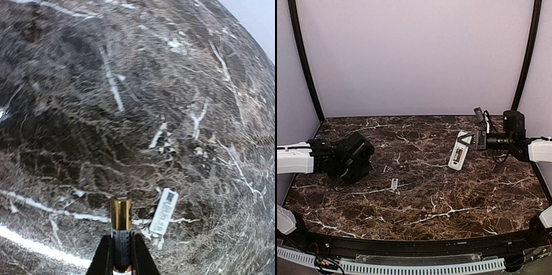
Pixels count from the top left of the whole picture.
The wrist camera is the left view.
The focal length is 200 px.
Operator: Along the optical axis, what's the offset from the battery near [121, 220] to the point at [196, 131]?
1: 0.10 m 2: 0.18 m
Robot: 2
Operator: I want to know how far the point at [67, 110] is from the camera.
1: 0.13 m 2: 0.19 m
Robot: 2
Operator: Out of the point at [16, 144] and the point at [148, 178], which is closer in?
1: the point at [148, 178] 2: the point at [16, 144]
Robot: 2
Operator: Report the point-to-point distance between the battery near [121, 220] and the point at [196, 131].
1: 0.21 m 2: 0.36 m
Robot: 1
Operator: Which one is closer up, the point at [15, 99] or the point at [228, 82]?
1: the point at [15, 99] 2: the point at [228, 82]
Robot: 1
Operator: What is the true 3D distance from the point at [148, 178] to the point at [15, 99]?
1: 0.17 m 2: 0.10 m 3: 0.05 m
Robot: 1
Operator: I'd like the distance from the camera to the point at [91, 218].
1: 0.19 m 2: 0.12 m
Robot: 1
